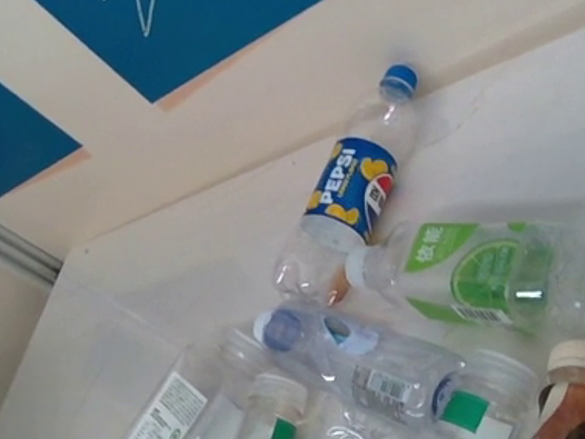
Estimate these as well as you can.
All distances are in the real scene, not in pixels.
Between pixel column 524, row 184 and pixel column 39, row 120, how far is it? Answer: ~530 millimeters
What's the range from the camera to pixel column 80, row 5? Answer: ~566 millimeters
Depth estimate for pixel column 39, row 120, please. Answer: ~697 millimeters
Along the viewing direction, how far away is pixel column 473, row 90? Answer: ~535 millimeters
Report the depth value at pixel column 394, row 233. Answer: ~417 millimeters
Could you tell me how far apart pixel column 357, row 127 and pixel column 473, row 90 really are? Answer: ~115 millimeters
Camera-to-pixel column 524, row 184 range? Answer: ~438 millimeters
